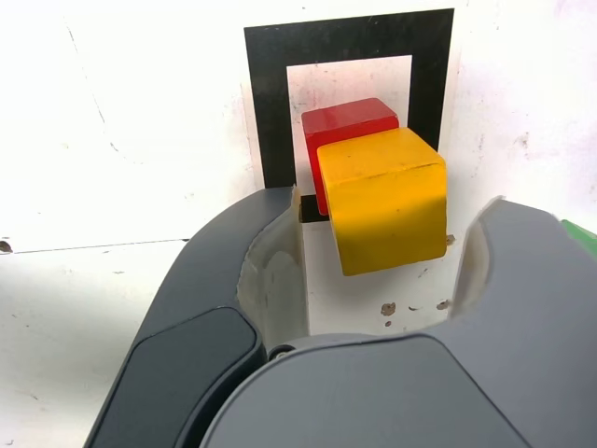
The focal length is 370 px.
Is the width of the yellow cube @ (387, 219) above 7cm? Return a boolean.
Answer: false
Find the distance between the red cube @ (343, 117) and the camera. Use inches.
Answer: 6.4
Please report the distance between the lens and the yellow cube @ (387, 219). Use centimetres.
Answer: 12.8
